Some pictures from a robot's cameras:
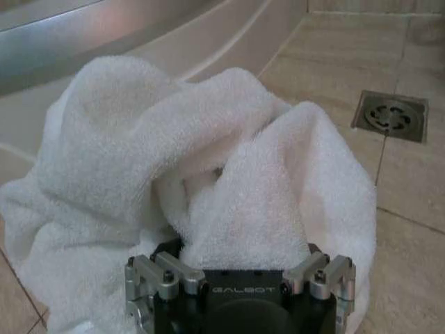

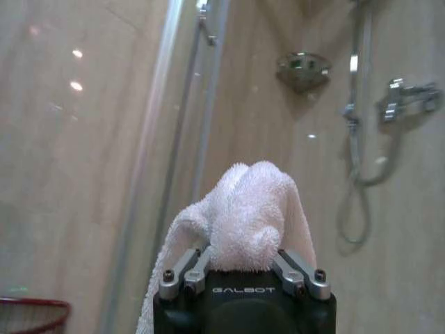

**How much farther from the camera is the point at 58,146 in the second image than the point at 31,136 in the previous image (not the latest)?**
28.5 centimetres.

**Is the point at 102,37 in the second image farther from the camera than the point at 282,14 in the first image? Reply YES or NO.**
YES.

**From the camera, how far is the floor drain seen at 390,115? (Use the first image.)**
40.7 centimetres.

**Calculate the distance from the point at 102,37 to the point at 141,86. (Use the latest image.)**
16.0 centimetres.

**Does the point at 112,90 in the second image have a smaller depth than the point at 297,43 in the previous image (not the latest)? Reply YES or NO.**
NO.

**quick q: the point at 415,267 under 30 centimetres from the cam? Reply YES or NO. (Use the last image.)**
NO.

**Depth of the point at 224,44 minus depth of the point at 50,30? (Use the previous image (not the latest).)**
12.5 centimetres.

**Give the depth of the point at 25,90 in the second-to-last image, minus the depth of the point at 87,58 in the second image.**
-36.0 centimetres.

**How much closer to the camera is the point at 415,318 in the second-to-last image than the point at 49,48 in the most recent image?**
42.7 centimetres.

